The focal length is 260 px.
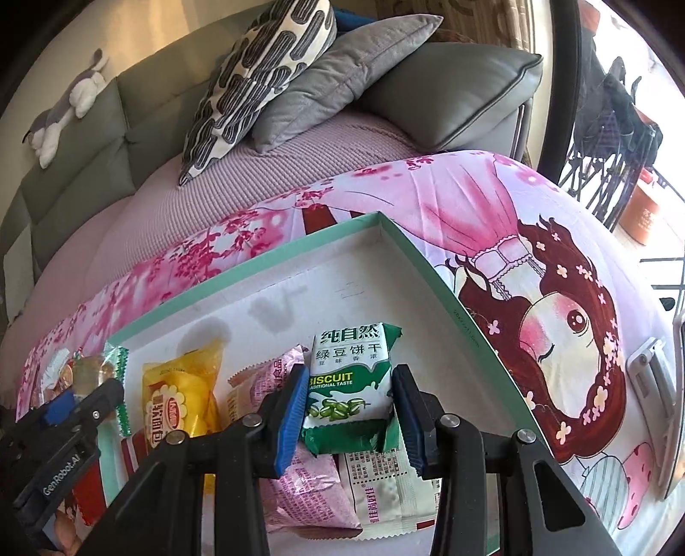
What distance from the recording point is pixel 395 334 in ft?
0.519

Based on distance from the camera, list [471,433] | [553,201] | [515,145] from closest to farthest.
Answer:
1. [471,433]
2. [553,201]
3. [515,145]

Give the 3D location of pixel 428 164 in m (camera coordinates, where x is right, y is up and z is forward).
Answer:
(0.101, 0.171, 0.283)

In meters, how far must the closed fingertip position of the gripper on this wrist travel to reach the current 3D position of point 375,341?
0.022

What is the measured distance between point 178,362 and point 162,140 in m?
0.844

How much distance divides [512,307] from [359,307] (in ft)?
0.368

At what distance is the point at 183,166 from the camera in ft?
1.202

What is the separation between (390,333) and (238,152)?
413 mm

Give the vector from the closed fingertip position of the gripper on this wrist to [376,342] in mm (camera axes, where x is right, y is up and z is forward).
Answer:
(14, 16, 5)

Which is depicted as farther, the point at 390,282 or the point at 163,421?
the point at 390,282

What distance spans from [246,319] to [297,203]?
144 mm

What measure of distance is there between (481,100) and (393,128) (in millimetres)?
155

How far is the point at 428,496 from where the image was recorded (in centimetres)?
9.5

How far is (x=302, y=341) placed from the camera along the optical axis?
0.581 ft

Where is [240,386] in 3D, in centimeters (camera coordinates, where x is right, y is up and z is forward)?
(-5.7, -4.5, 12.8)

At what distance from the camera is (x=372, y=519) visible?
0.093 m

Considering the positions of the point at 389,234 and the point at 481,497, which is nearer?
the point at 481,497

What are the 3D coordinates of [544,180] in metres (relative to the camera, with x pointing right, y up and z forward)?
(0.261, 0.161, 0.248)

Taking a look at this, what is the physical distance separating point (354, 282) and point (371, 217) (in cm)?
5.4

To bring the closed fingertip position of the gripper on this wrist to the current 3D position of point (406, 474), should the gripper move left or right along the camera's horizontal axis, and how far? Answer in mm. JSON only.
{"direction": "right", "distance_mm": 27}

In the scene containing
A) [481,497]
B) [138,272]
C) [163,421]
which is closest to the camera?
[481,497]

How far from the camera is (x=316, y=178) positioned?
1.038 ft

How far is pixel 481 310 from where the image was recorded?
0.168 meters

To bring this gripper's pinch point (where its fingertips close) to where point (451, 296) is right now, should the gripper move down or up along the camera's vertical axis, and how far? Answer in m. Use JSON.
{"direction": "up", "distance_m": 0.040}

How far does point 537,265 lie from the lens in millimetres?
177

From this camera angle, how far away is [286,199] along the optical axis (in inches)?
11.07
